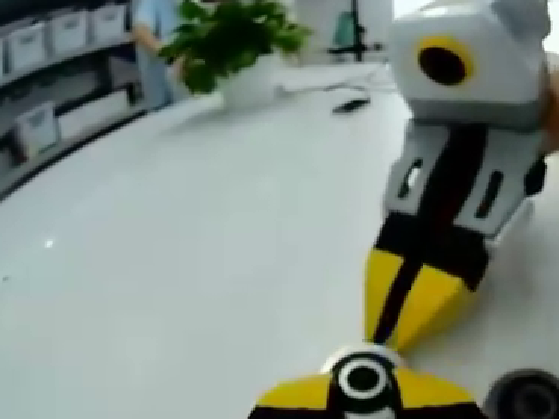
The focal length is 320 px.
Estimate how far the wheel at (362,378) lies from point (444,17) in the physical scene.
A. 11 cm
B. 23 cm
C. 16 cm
C
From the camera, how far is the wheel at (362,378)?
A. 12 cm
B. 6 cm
A
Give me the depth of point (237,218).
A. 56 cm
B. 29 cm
B
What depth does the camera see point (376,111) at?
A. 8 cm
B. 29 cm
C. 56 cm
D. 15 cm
C
